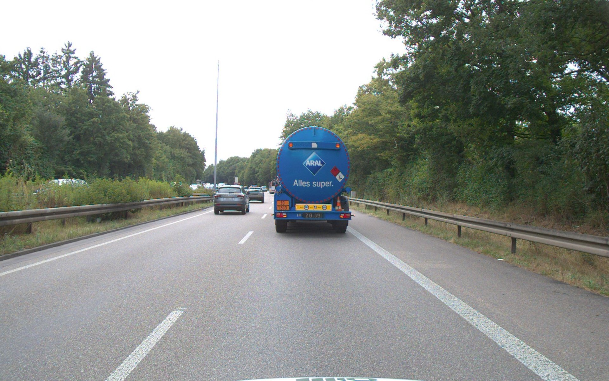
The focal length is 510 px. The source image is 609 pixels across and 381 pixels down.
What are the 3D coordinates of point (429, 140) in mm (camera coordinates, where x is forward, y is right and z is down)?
(32352, 7591, -2811)

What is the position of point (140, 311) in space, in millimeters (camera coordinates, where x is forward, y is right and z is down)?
(6268, -2070, 1452)

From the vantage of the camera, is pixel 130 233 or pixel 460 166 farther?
pixel 460 166

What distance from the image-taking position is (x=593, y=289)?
8.17 meters

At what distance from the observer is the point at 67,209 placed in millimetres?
14800

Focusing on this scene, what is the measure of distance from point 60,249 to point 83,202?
496 cm

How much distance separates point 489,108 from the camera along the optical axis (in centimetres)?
2100

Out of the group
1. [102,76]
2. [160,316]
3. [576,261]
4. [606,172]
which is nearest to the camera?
[160,316]

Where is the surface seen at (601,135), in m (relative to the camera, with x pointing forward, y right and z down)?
(14.60, 8.33, -1.40)

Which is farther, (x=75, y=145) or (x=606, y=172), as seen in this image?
(x=75, y=145)

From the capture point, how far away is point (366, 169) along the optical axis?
55.1 metres

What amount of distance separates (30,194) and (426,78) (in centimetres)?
1580

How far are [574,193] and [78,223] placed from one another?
1606cm

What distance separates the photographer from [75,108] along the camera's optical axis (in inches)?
2532

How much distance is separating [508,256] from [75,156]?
6082 cm

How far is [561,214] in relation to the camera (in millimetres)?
16925

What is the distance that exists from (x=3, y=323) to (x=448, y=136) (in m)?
26.8

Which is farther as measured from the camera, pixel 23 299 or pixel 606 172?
pixel 606 172

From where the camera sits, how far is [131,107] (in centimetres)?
7825

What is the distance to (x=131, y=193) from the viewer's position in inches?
826

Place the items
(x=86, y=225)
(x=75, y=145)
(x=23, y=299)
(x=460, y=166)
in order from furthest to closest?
1. (x=75, y=145)
2. (x=460, y=166)
3. (x=86, y=225)
4. (x=23, y=299)

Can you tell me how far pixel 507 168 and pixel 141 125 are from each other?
6511 cm

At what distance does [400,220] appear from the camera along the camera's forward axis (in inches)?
940
